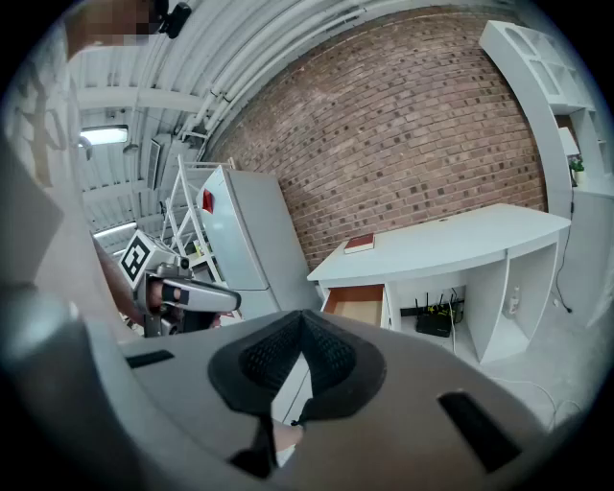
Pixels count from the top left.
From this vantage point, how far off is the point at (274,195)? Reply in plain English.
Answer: Looks like 1.189 meters.
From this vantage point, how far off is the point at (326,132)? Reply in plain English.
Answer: 0.988 meters.
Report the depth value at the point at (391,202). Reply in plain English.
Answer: Looks like 0.915 meters.
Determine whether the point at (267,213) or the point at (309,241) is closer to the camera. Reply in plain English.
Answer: The point at (267,213) is nearer.
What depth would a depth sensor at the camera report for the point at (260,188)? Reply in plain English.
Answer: About 1.066 meters from the camera.
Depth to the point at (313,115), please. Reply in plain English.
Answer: Maybe 0.988 meters.
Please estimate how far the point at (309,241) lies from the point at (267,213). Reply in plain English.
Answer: Looks like 0.480 meters.
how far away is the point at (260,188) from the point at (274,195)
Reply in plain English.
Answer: Close to 0.154 meters.
